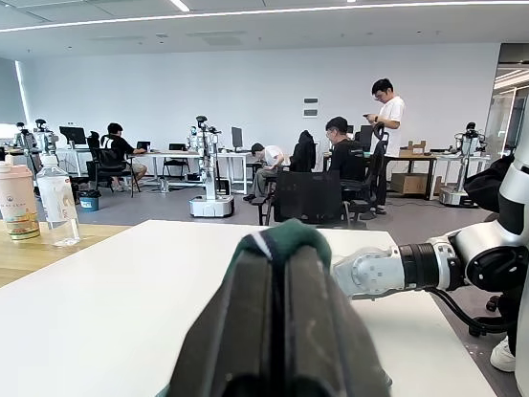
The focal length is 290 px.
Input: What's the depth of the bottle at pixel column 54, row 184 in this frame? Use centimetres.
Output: About 63.2 centimetres.
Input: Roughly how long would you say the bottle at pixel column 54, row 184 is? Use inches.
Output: About 8.5 inches.
